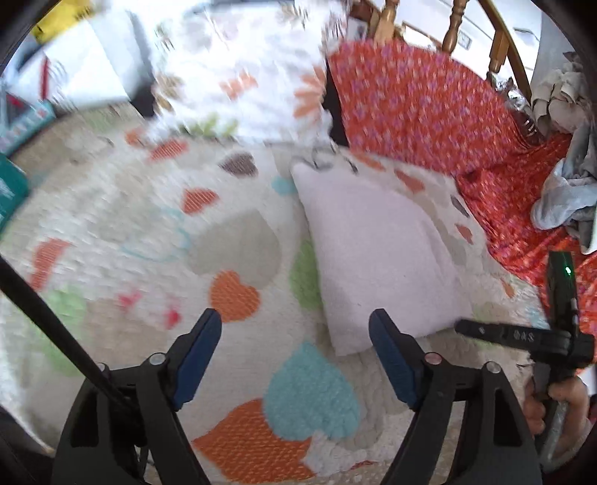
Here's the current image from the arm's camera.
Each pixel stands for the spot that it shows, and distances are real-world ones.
Question: How much is the distance from the point at (362, 335) to the point at (391, 402)? Roughly is fine.
Answer: 3 inches

Question: Depth of the point at (391, 402) from the viewer?
[1] 7 inches
[2] 23 inches
[3] 15 inches
[4] 10 inches
Answer: 1

Question: If I'm looking through this camera, how far away is the point at (362, 335)?
[1] 12 inches
[2] 7 inches
Answer: 2

Question: Please give distance of the point at (447, 148) from the point at (308, 79).
[1] 35 inches
[2] 19 inches
Answer: 2

Question: Which sits closer to the camera, the point at (308, 79) or the point at (333, 304), in this frame?
[1] the point at (308, 79)
[2] the point at (333, 304)
Answer: 2

Question: What's the camera's distance to the point at (319, 70)?
[1] 10 inches
[2] 15 inches
Answer: 2

Question: Estimate how far the point at (477, 258) lies from the point at (319, 70) in the physical scene.
[1] 41 inches
[2] 155 inches
[3] 79 inches
[4] 21 inches
Answer: 4

